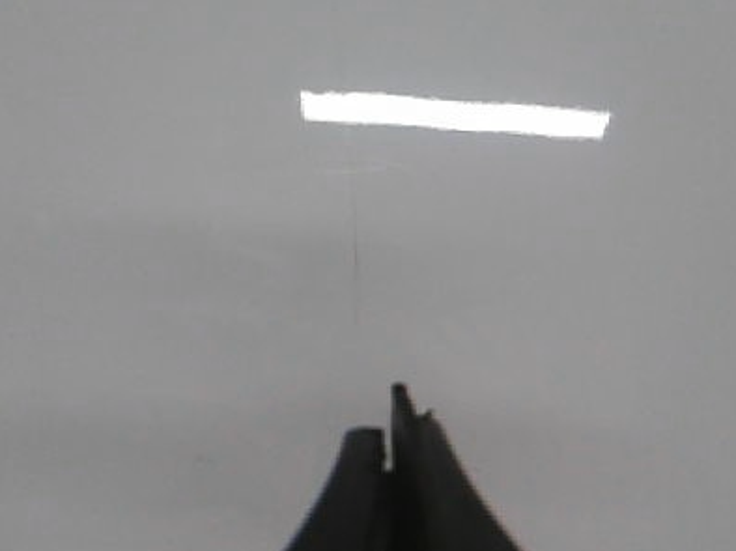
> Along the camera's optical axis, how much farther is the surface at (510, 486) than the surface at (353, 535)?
About 23.2 cm
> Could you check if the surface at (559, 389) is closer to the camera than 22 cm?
No
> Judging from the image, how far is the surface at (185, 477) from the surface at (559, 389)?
About 13.1 cm
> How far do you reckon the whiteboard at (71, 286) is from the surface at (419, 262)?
About 11.7 cm
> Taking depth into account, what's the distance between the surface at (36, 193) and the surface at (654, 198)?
About 20.5 cm
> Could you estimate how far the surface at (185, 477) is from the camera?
About 31.9 cm
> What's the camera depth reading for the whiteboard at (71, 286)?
About 31.0 cm
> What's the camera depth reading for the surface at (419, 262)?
About 30.8 cm
